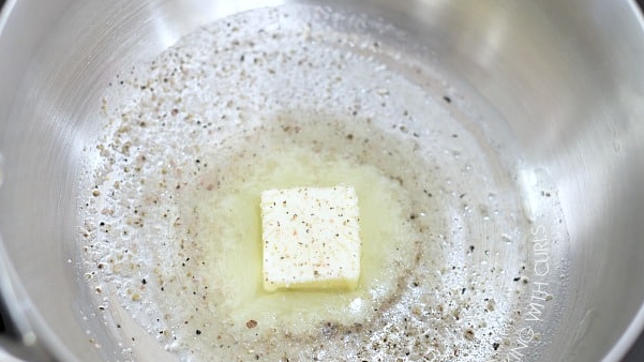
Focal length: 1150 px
### Teleop here, how wide is the square butter pat so I can set the jaws? I need it in cm. Round it. Leave out the unit.
3

